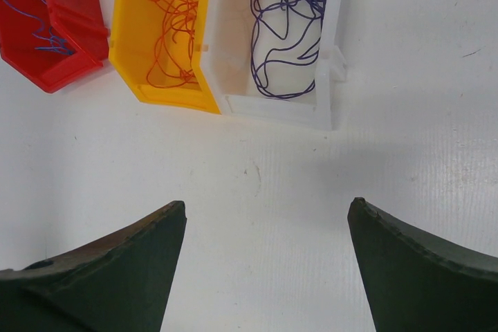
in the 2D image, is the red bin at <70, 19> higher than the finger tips Yes.
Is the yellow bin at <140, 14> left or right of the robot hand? The answer is left.
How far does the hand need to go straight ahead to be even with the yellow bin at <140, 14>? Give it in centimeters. Looks like 26.4 cm.
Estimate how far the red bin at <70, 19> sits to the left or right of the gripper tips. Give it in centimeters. It's 24.2 cm left.
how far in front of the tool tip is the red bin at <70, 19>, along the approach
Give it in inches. It's 11.6 in.
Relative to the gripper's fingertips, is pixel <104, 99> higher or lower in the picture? In the picture, pixel <104, 99> appears higher than the gripper's fingertips.
